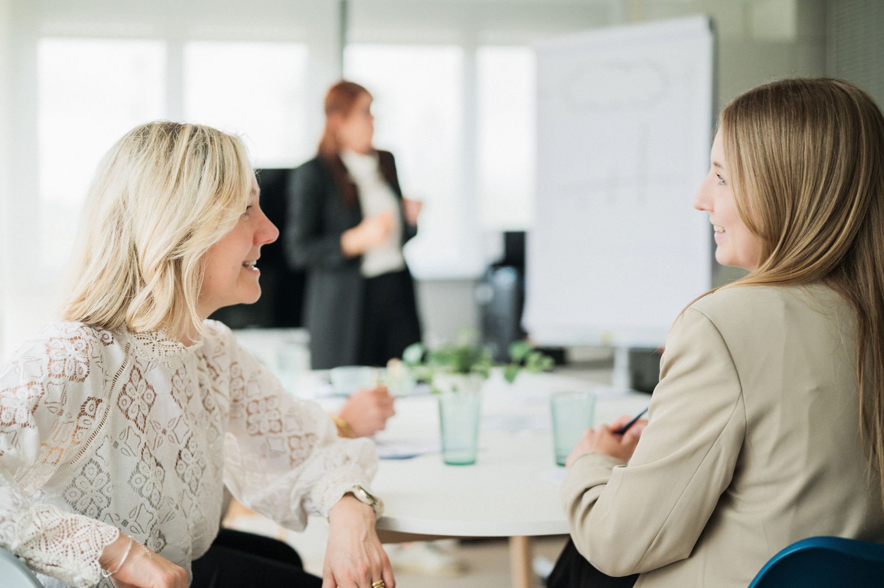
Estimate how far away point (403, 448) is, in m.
1.457
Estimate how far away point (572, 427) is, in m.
1.303
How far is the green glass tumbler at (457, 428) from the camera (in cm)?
130.1
